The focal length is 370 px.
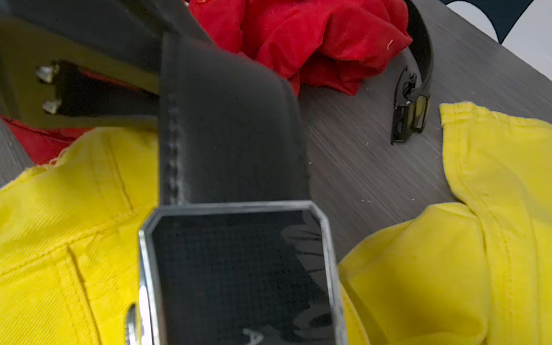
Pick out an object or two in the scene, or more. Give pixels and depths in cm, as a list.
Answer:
- belt (230, 137): 8.2 cm

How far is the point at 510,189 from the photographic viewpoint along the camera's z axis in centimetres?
29.4

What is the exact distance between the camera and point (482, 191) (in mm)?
296

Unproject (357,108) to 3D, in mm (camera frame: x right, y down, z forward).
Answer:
(83, -59, 386)

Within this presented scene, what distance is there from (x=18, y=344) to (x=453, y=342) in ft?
0.675

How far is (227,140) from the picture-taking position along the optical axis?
0.081m

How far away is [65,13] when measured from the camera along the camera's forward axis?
0.306 ft

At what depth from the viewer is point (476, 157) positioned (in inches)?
13.29

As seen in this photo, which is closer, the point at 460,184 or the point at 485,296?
the point at 485,296

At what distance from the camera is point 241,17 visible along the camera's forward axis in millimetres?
285

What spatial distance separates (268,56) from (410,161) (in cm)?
16.0

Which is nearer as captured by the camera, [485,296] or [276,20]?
[485,296]

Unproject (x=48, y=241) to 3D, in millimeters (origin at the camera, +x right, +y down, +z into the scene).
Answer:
(-91, 26, 142)

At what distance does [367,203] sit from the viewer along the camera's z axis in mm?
312

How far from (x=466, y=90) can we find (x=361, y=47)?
0.610ft

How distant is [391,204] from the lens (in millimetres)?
314

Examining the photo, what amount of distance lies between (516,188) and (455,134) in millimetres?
81

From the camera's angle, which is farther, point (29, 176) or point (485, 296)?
point (485, 296)
